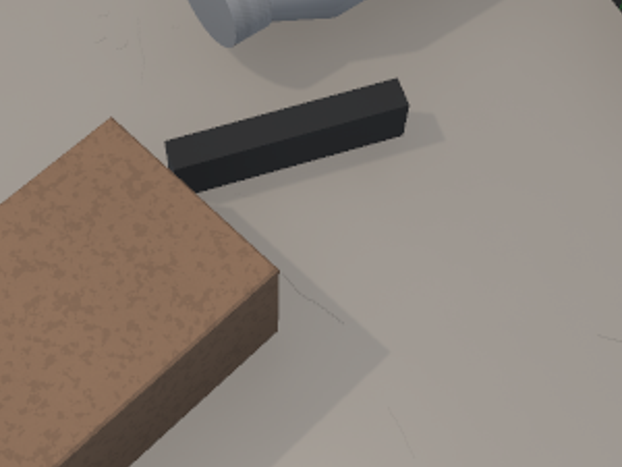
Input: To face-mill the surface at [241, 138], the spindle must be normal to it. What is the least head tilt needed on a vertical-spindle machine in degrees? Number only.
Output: 1
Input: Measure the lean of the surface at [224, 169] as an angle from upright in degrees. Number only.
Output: 0
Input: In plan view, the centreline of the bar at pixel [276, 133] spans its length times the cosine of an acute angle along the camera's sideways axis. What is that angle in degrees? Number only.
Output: 19
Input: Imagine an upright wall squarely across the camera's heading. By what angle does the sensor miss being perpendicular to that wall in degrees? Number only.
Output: 28
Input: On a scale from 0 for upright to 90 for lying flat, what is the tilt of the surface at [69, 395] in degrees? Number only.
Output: 90
